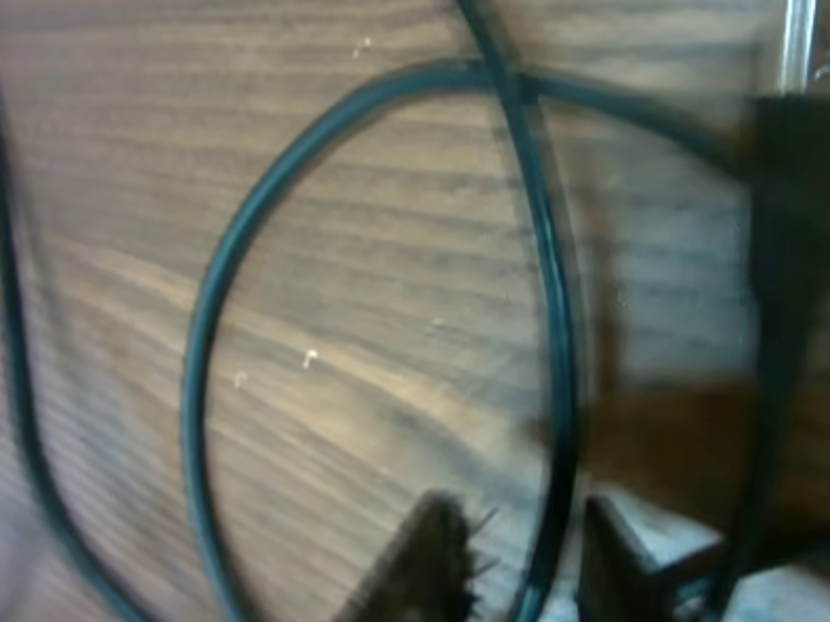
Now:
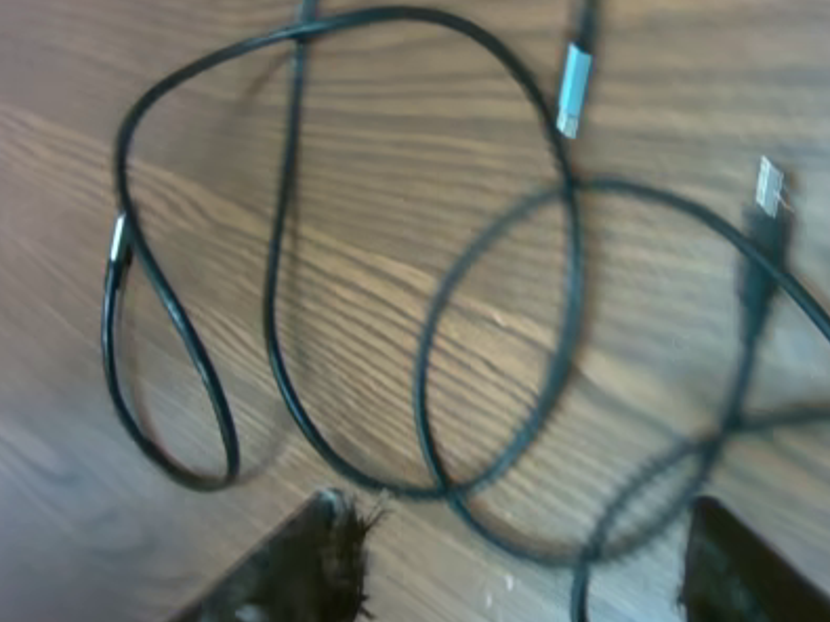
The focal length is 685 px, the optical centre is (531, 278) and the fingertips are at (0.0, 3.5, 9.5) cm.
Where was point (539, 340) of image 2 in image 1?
[380, 383]
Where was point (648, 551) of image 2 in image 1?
out of view
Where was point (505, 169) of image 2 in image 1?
[288, 67]
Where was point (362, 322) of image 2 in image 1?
[102, 365]
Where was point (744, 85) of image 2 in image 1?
out of view
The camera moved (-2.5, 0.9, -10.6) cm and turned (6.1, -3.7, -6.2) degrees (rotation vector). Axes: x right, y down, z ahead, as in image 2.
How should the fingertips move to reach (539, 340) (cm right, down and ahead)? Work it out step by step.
Match in image 1: (380, 383)
Lens distortion: small
With the camera's turn undone = (380, 383) rotated by (-6.1, 3.7, 6.2) degrees = (409, 442)
Disparity in x = 409 - 539 = -130 px
Pixels from centre = 409 - 531 = -122 px
Depth = (focal length * move right - pixels from centre * move ahead) / disparity = (685 * (-2.5) - (-122) * (-10.6)) / (-130) = (-1712.5 - 1293.2) / (-130) = -3005.7 / (-130) = 23.1 cm
Right of the camera = (x - centre x) * depth / focal length = (539 - 531) * 23.1 / 685 = 0.3 cm
Down from the camera = (y - centre y) * depth / focal length = (340 - 278) * 23.1 / 685 = 2.1 cm
From the fingertips = (right, down, depth) - fingertips = (0.3, 2.1, 23.1) - (0.0, 3.5, 9.5) = (0.3, -1.4, 13.6) cm
Would the fingertips close on that exact spot? no
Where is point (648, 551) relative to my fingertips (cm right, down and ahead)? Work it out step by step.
Match in image 1: out of view, so can't triangulate
Depth: about 20.9 cm
Right of the camera = (x - centre x) * depth / focal length = (648 - 531) * 20.9 / 685 = 3.6 cm
Down from the camera = (y - centre y) * depth / focal length = (551 - 278) * 20.9 / 685 = 8.3 cm
From the fingertips = (right, down, depth) - fingertips = (3.6, 8.3, 20.9) - (0.0, 3.5, 9.5) = (3.6, 4.8, 11.4) cm
Would the fingertips close on that exact spot? no
